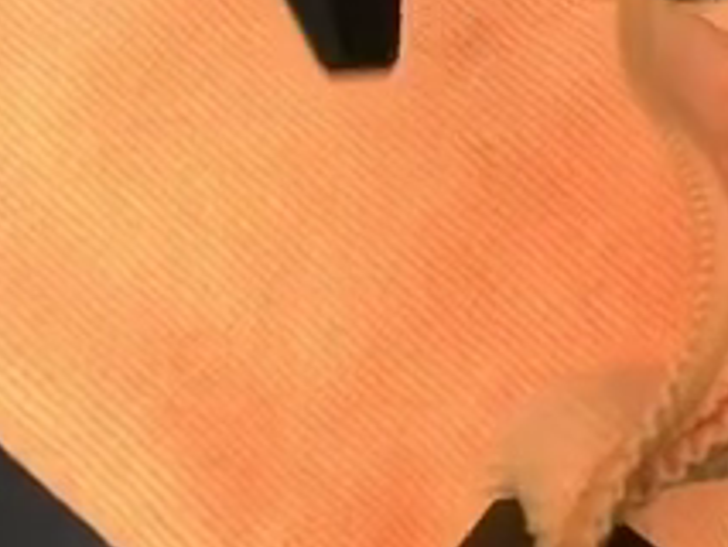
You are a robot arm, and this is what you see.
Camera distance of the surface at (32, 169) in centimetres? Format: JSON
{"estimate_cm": 20.1}

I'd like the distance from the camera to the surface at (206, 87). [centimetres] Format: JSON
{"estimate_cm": 20.0}

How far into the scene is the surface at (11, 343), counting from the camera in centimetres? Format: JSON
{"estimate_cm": 19.5}

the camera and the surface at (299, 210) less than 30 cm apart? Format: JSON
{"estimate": true}

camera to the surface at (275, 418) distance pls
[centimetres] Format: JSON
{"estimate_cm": 18.4}

